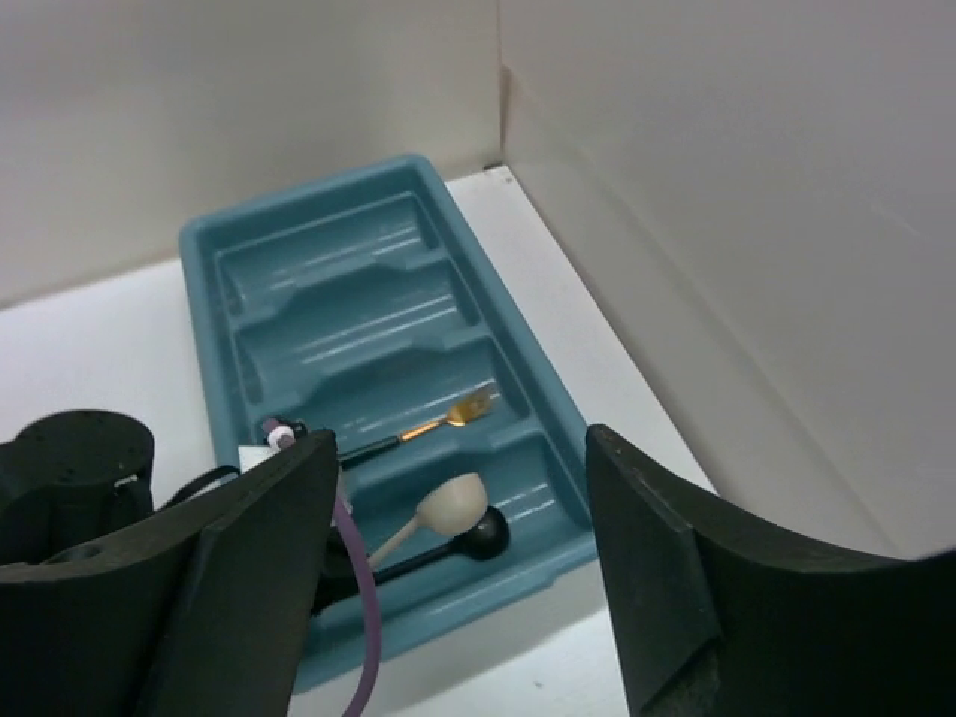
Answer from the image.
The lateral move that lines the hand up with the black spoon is ten millimetres to the right.
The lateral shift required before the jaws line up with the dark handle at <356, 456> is one hundred fifteen millimetres to the left.
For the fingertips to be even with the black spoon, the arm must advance one hundred twenty-seven millimetres.
